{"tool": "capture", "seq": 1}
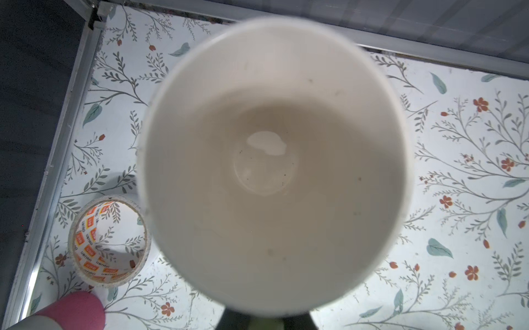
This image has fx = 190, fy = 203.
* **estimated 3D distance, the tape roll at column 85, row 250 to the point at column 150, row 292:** 8 cm
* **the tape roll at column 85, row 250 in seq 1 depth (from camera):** 21 cm
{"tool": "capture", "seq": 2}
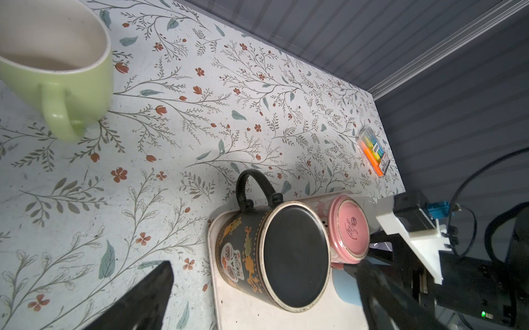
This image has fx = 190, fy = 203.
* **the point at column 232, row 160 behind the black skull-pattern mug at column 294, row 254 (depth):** 12 cm
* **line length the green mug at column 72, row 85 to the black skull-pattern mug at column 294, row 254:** 25 cm
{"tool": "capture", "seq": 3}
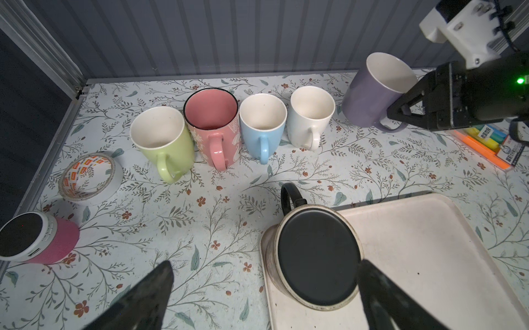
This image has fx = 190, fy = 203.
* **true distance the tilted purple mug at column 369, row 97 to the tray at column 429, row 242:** 26 cm
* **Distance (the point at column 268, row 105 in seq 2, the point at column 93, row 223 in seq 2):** 34 cm
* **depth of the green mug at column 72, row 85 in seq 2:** 16 cm
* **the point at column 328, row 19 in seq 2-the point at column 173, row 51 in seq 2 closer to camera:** the point at column 173, row 51 in seq 2
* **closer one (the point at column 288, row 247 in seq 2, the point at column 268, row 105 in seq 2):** the point at column 288, row 247 in seq 2
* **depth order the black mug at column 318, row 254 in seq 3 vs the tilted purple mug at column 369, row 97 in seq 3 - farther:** the tilted purple mug
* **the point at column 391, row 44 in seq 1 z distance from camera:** 25 cm
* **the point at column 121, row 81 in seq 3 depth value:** 49 cm
